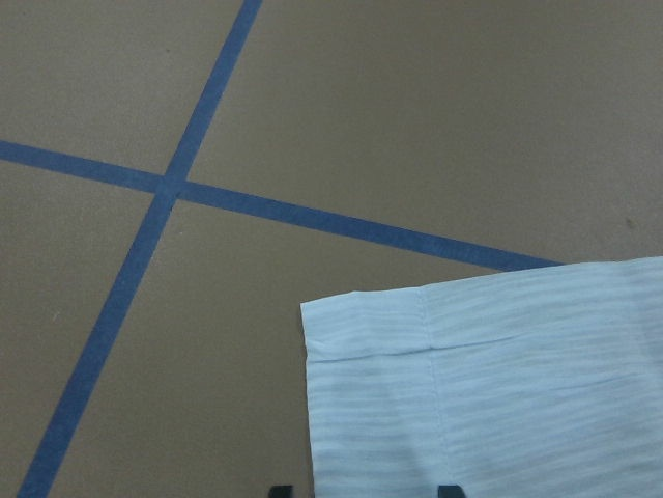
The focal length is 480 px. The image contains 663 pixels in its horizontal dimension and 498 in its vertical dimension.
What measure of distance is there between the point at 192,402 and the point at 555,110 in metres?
0.217

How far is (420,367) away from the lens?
0.183 metres

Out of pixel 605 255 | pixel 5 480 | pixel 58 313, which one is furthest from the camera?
pixel 605 255

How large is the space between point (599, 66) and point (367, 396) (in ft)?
0.707

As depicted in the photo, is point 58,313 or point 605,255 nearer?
point 58,313

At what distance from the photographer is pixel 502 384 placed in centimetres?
18.1

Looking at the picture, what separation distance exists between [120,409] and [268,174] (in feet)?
0.370

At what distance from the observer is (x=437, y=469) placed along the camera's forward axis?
0.550 ft

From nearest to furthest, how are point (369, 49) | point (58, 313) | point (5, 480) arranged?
point (5, 480)
point (58, 313)
point (369, 49)

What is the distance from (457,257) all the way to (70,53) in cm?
21.8

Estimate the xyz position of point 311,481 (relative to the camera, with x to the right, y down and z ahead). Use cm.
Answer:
(-0.7, 7.9, 16.5)

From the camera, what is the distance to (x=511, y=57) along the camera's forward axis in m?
0.257

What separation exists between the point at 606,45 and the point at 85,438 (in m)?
0.313

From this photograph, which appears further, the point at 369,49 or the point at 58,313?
the point at 369,49

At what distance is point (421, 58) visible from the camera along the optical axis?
0.254m

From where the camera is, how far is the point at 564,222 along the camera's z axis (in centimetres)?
21.4

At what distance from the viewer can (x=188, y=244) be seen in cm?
20.3

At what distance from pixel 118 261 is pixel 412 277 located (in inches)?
4.78

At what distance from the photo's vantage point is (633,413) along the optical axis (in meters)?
0.178

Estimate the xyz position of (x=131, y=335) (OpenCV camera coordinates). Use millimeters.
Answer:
(-77, 32, 185)

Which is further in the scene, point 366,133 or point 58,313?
point 366,133

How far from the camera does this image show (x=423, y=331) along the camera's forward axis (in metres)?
0.190

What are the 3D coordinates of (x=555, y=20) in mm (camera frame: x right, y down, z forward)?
(127, -131, 272)
